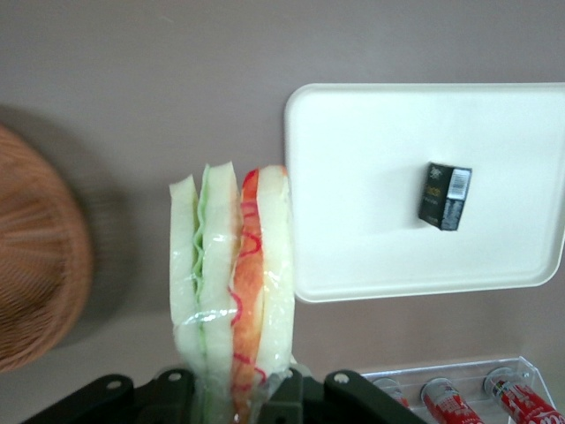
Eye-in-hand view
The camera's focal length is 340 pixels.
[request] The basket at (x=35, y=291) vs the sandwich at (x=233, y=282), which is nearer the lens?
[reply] the sandwich
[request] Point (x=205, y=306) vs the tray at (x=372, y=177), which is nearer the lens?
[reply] point (x=205, y=306)
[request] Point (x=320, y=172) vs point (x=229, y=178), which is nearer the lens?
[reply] point (x=229, y=178)
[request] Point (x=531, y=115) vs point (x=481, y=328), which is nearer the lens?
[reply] point (x=531, y=115)
